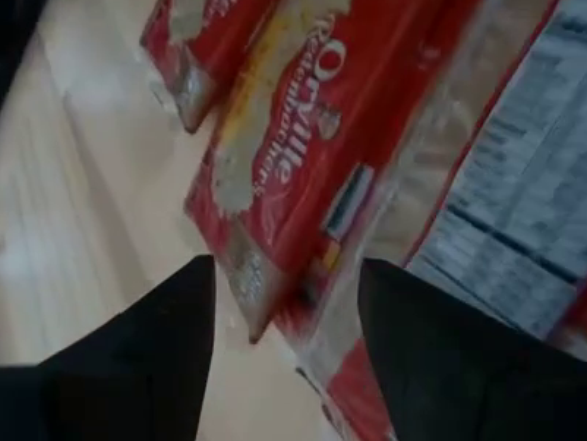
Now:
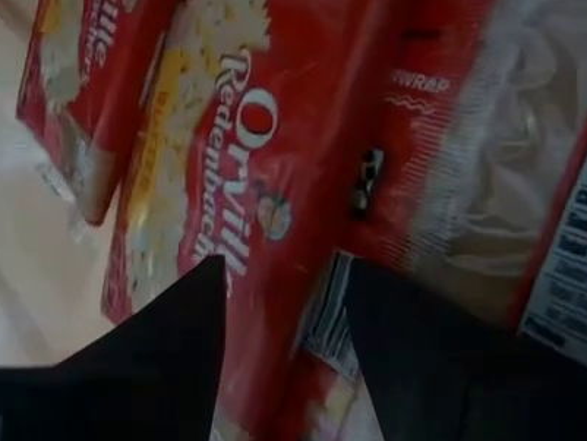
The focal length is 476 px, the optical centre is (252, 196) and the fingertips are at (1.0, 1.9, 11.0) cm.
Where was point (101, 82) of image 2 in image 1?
[219, 28]
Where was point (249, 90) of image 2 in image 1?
[329, 41]
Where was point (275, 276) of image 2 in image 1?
[321, 165]
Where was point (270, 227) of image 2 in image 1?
[324, 131]
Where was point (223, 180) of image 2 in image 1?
[298, 103]
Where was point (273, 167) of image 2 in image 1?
[334, 92]
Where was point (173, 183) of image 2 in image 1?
[261, 108]
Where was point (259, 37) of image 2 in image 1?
[344, 5]
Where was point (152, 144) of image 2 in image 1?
[251, 82]
